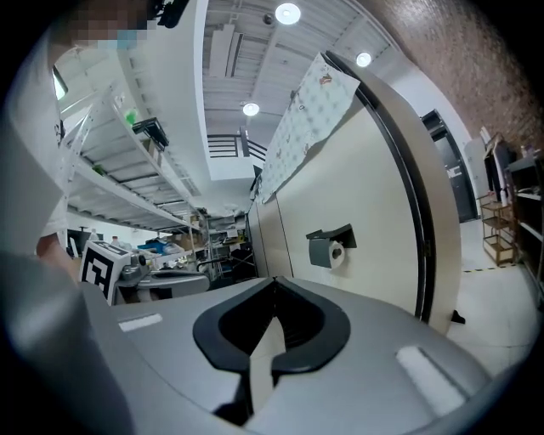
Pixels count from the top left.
[request] Tell me: the spot at (193, 213) or the spot at (319, 195), which is nearer the camera?
A. the spot at (193, 213) B. the spot at (319, 195)
[reply] B.
[request] Guess how far the spot at (160, 243) is from the lens.
A. 3.9 feet B. 2.6 feet
[reply] A.
[request] Say whether the spot at (198, 216) is located less than 20 feet from the camera that shot this.
A. No B. Yes
[reply] B.
[request] What's the distance to the spot at (306, 176) from the camera position?
A. 3.6 feet B. 5.9 feet C. 2.2 feet D. 9.7 feet
[reply] C.
[request] Less than 9 feet between the lens and the spot at (187, 148)?
A. Yes B. No
[reply] A.
